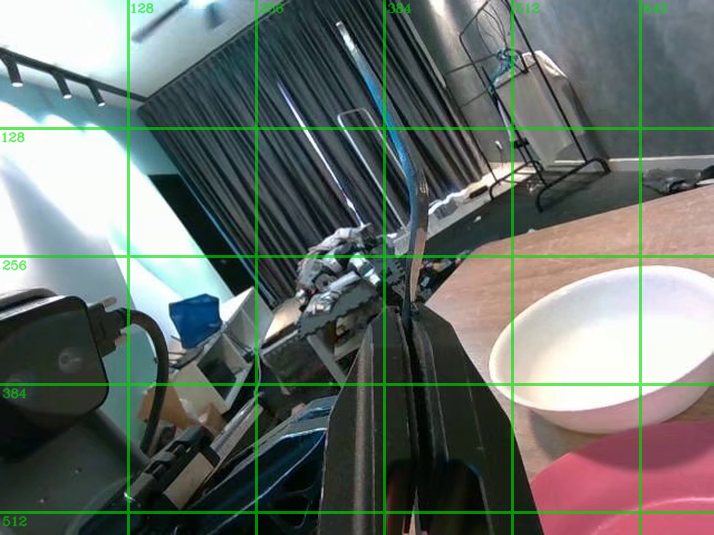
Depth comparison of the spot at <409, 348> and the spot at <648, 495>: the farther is the spot at <648, 495>.
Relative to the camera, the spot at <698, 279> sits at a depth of 30.5cm.
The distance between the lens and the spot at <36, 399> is 14.8cm.
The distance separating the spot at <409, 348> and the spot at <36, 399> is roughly 13.6cm.
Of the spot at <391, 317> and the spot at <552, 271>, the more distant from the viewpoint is the spot at <552, 271>.
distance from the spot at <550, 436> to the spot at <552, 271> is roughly 27.8cm
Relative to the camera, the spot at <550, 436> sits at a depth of 31.1cm.
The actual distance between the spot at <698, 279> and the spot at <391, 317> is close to 31.0cm.
